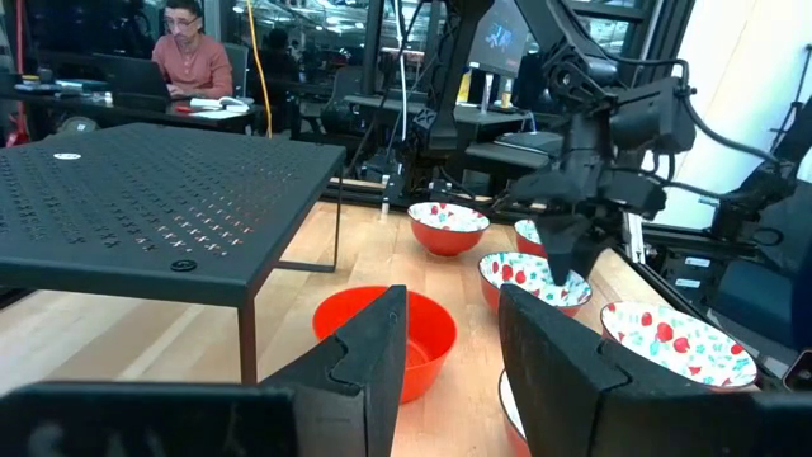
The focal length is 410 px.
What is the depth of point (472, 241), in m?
0.578
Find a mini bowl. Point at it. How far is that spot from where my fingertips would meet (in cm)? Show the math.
Where the fingertips would meet: pixel (447, 304), depth ≈ 11.0 cm
Mini bowl: pixel (438, 230), depth ≈ 55.1 cm
Forward = object depth - fingertip depth = 55.1 - 11.0 = 44.1 cm
Right of the fingertips ≈ 2.8 cm
Down from the fingertips ≈ -2.1 cm
Total distance = √(forward² + right² + down²) = √(44.1² + 2.8² + (-2.1)²) = 44.2 cm
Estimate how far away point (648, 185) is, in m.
0.398
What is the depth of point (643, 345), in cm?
36.2
